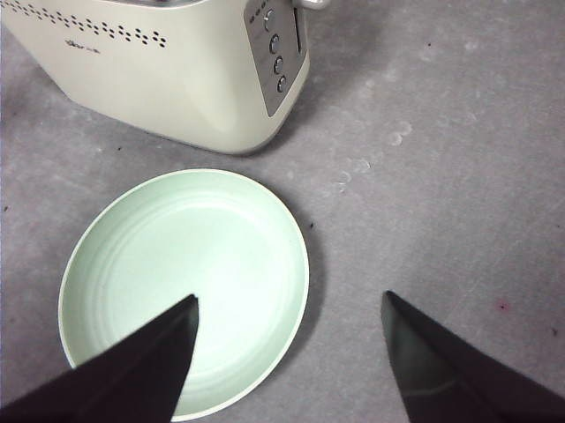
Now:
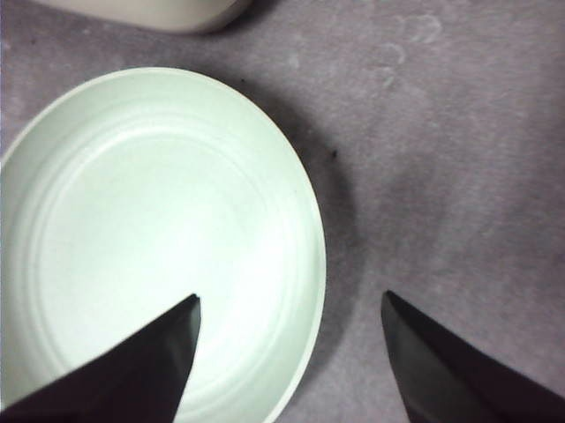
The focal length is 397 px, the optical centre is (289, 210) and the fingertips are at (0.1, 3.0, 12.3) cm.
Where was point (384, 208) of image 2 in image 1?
[339, 255]
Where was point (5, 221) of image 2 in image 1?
[89, 255]
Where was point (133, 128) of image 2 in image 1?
[188, 203]
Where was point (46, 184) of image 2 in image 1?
[121, 234]
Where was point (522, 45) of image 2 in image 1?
[409, 178]
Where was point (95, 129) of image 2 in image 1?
[163, 202]
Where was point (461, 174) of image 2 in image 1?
[380, 239]
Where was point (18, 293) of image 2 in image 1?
[90, 304]
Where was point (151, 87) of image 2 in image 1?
[205, 180]
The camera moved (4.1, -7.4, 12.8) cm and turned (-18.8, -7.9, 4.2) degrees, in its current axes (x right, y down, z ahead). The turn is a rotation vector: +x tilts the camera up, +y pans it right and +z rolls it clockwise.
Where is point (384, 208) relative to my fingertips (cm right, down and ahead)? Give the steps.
Same point in image 1: (339, 255)
Lens distortion: small
With the camera's turn undone = (339, 255) rotated by (18.8, 7.9, -4.2) degrees = (396, 116)
Disparity in y = 116 - 208 = -92 px
Pixels from centre = 116 - 210 = -94 px
Depth = (focal length * move down - pixels from centre * move ahead) / disparity = (397 * (-7.4) - (-94) * 12.8) / (-92) = (-2937.8 - (-1203.2)) / (-92) = -1734.6 / (-92) = 18.9 cm
Right of the camera = (x - centre x) * depth / focal length = (384 - 289) * 18.9 / 397 = 4.5 cm
Down from the camera = (y - centre y) * depth / focal length = (208 - 210) * 18.9 / 397 = -0.1 cm
Offset = (right, down, depth) - fingertips = (4.5, -0.1, 18.9) - (0.1, 3.0, 12.3) = (4.4, -3.1, 6.6) cm
Would closing now pinch that exact spot? no
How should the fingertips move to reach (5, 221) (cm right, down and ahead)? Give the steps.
Same point in image 1: (89, 255)
Lens distortion: small
With the camera's turn undone = (89, 255) rotated by (18.8, 7.9, -4.2) degrees = (151, 136)
Disparity in x = 151 - 5 = 146 px
Pixels from centre = 151 - 289 = -138 px
Depth = (focal length * move right - pixels from centre * move ahead) / disparity = (397 * 4.1 - (-138) * 12.8) / 146 = (1627.7 - (-1766.4)) / 146 = 3394.1 / 146 = 23.2 cm
Right of the camera = (x - centre x) * depth / focal length = (5 - 289) * 23.2 / 397 = -16.6 cm
Down from the camera = (y - centre y) * depth / focal length = (221 - 210) * 23.2 / 397 = 0.6 cm
Offset = (right, down, depth) - fingertips = (-16.6, 0.6, 23.2) - (0.1, 3.0, 12.3) = (-16.7, -2.4, 10.9) cm
Would closing now pinch that exact spot? no
